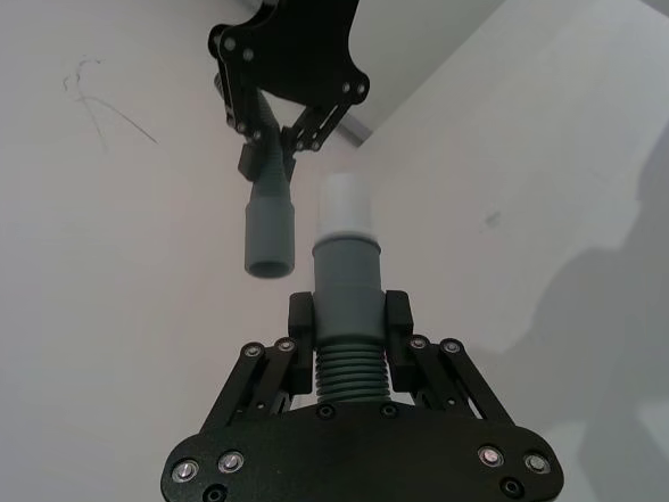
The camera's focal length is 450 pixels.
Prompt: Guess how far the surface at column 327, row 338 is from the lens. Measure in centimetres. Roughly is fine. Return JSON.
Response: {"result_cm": 17}

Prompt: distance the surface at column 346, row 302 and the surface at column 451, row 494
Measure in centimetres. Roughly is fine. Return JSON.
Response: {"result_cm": 8}

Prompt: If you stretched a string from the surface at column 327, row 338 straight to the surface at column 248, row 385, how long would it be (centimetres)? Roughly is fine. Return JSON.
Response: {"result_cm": 3}

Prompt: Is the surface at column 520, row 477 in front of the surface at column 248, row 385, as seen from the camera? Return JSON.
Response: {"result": true}

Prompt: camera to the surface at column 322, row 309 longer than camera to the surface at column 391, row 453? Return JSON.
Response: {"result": true}

